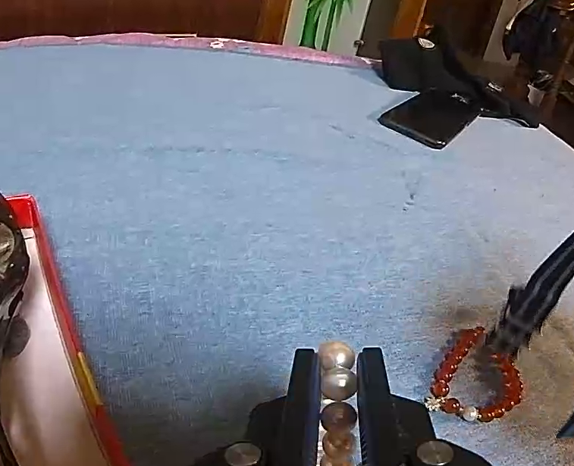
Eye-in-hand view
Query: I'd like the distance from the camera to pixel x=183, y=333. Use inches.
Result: Somewhere near 8.6 inches.
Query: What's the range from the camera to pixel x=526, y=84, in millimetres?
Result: Roughly 2707 millimetres from the viewpoint.
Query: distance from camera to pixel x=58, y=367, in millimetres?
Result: Looks like 183 millimetres.
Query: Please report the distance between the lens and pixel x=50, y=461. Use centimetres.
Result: Maybe 14.9 centimetres.
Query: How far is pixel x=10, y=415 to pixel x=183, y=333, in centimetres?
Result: approx 9.3 centimetres
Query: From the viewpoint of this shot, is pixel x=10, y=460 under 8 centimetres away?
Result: No
